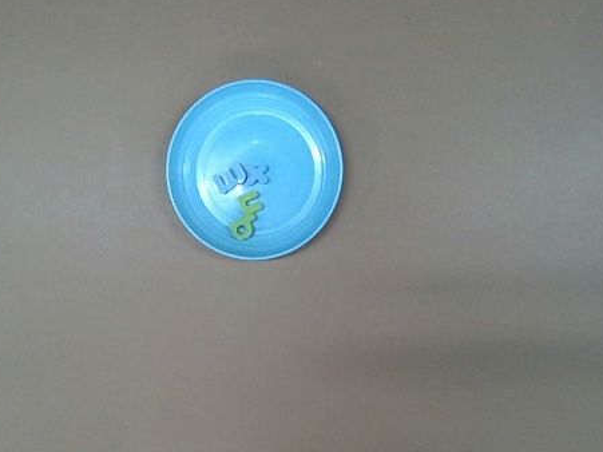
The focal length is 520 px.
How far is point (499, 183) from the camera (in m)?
0.595
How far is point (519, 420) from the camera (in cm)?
62.9
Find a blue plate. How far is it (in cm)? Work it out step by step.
Pixel: (253, 171)
Opposite edges: (254, 80), (254, 258)
Size in pixels = 258 - 80 = 178 px
Physical size ~ 19.7 cm
Depth = focal length * physical size / size in pixels = 520 * 19.7 / 178 = 57.6 cm
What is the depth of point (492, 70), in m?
0.579
